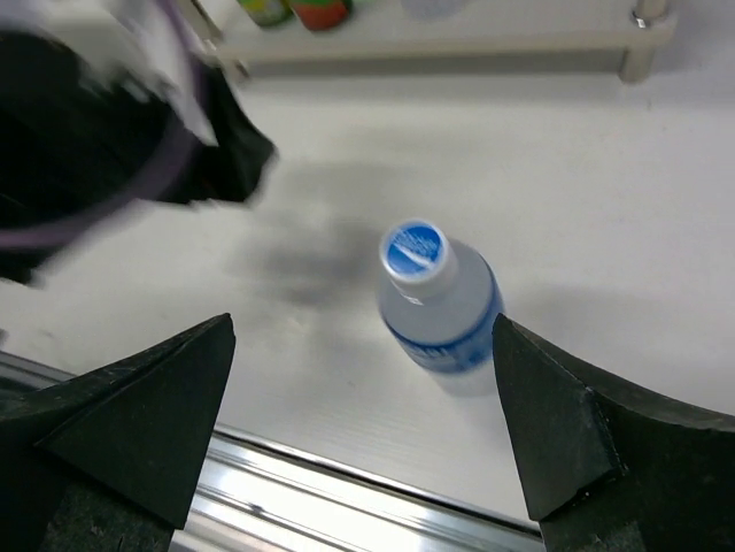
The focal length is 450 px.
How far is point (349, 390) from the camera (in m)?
0.39
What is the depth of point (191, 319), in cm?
47.0
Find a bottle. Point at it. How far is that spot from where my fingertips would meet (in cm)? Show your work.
Where the fingertips would meet: pixel (360, 330), depth ≈ 14.9 cm
Bottle: pixel (440, 301), depth ≈ 20.5 cm
Ahead = object depth − fingertip depth = 20.5 − 14.9 = 5.6 cm
Right of the fingertips ≈ 3.4 cm
Down from the fingertips ≈ -0.6 cm
Straight-line distance = √(ahead² + right² + down²) = √(5.6² + 3.4² + (-0.6)²) = 6.6 cm
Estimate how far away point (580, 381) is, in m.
0.09
